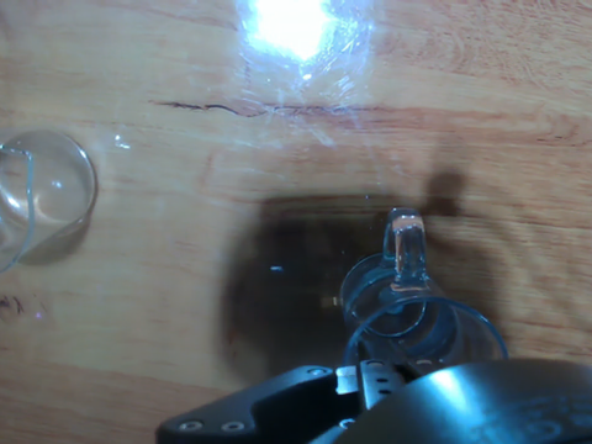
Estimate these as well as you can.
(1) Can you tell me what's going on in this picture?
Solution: A dark robotic gripper is at a clear glass mug on a wood-grain surface, with another clear glass vessel partly in view at the left and a bright reflection of light near the top.
(2) distance camera point (167, 294)
A rough figure will do.
Solution: 0.44 m or so.
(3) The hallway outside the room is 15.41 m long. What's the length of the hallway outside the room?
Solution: The hallway outside the room is 15.41 m long.
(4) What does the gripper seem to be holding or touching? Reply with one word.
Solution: Mug
(5) Compute the depth of the wooden table located at (131, 307) in camera coordinates. A rough figure will do.
Solution: Approximately 0.44 m.
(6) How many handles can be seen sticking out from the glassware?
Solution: One handle can be seen.
(7) Tell me how far into the scene point (275, 244) sits, measured from the camera. A rough figure will do.
Solution: Point (275, 244) sits about 0.43 m away.
